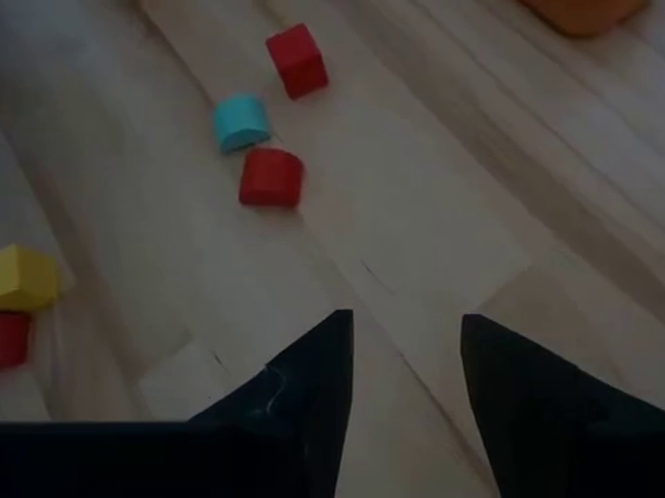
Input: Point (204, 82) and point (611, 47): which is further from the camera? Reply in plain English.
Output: It would be point (204, 82).
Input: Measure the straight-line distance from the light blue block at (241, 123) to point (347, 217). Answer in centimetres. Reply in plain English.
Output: Close to 9.3 cm.
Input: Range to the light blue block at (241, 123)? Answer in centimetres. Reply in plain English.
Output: It's roughly 29.9 cm from the lens.
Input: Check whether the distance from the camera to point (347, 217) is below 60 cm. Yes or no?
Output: Yes
